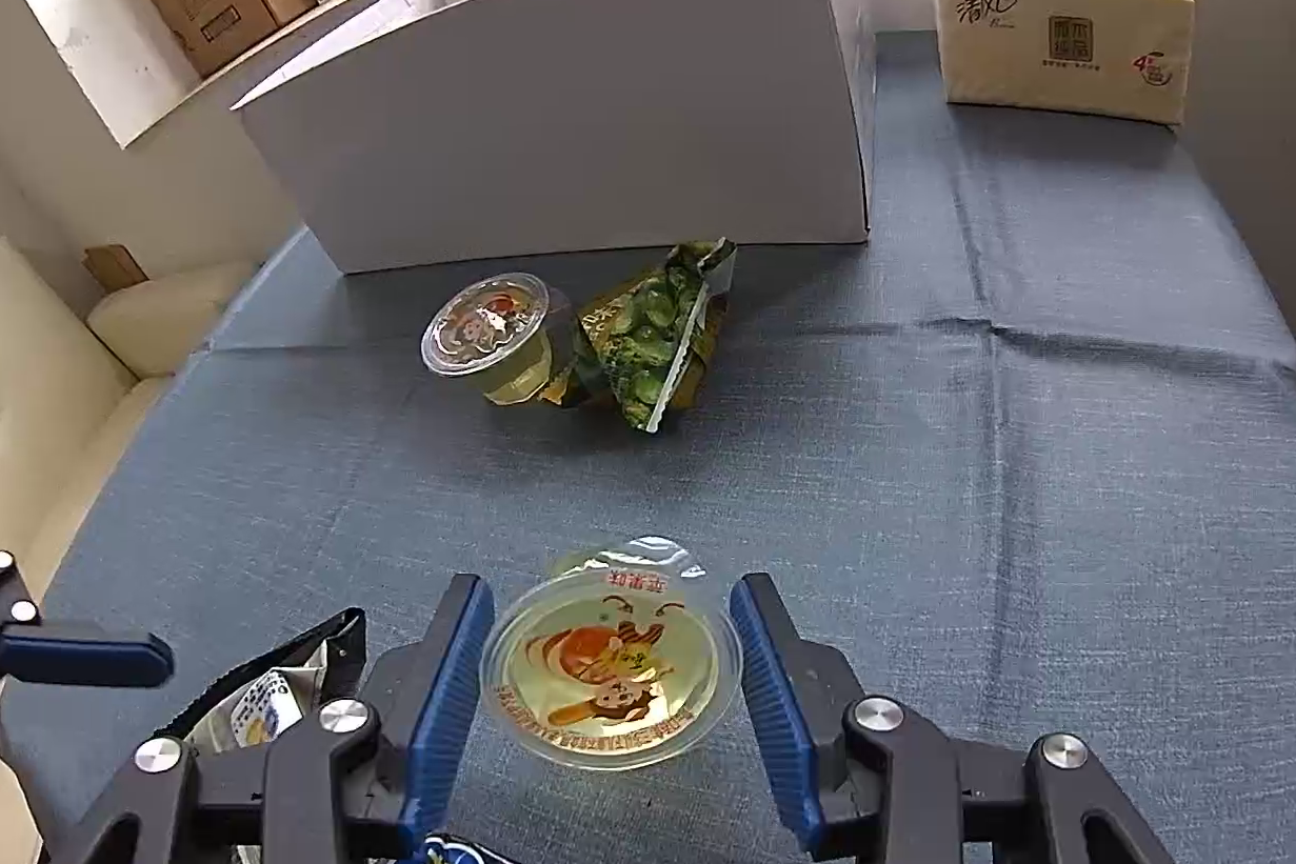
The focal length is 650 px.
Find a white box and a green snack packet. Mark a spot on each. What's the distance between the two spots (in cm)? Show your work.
White box: pixel (607, 80), depth ~ 20.0 cm
Green snack packet: pixel (643, 346), depth ~ 18.2 cm
Gap across the image ~ 9.7 cm
Depth gap = 20.0 - 18.2 = 1.8 cm
Total distance = sqrt(gap across the image**2 + depth gap**2) = sqrt(9.7**2 + 1.8**2) = 9.9 cm
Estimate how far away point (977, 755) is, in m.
0.069
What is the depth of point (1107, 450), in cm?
13.8
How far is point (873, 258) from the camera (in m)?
0.213
